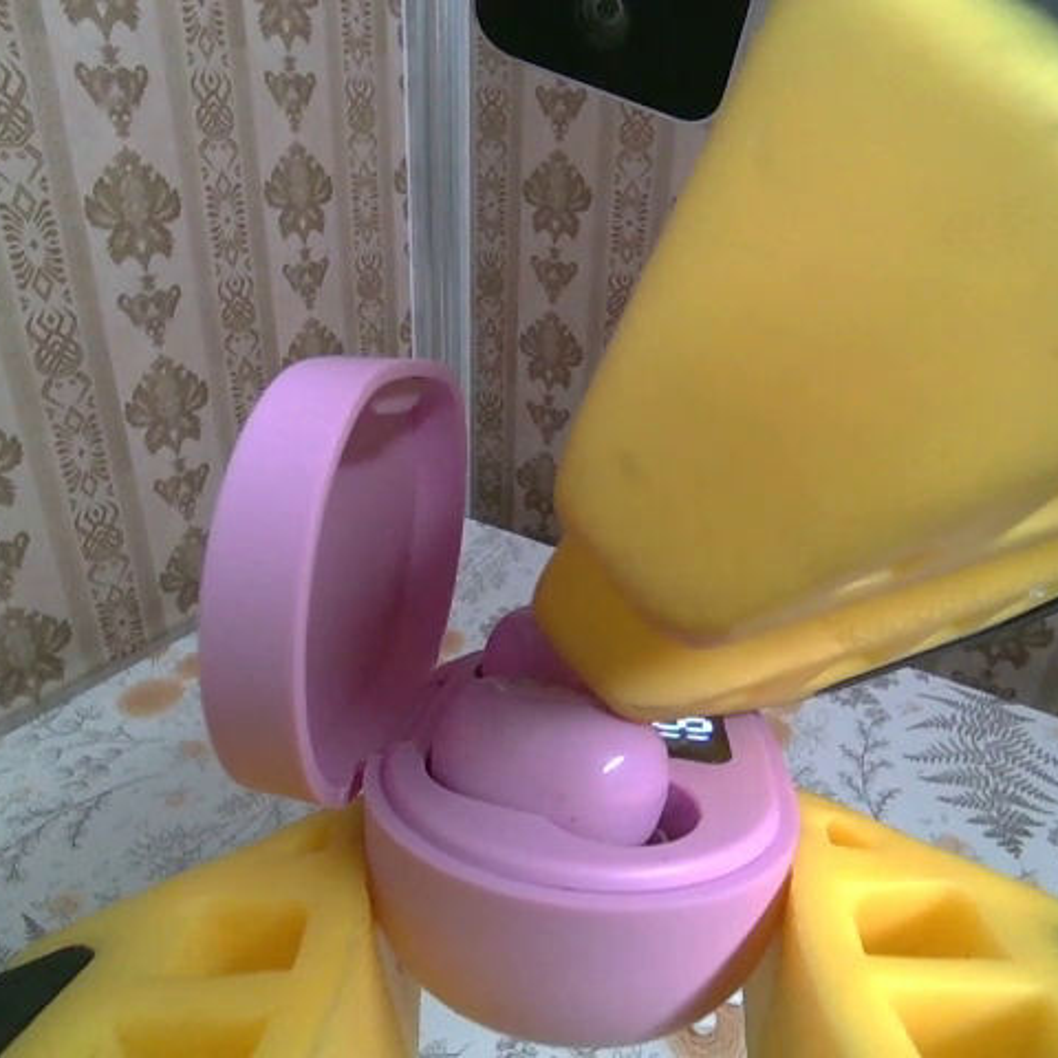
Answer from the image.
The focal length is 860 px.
[request] What's the camera depth reading for the lid in m? Format: JSON
[reply] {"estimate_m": 0.059}
[request] Length of the straight line joining the lid at (285, 585) and the seated earbud at (532, 748) in m? Format: JSON
[reply] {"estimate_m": 0.024}
[request] How long is the seated earbud at (532, 748) at its longest point in m? Format: JSON
[reply] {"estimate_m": 0.020}
[request] I'd like the distance from the camera to the pink charging case. Answer in m. Format: JSON
[reply] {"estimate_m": 0.061}
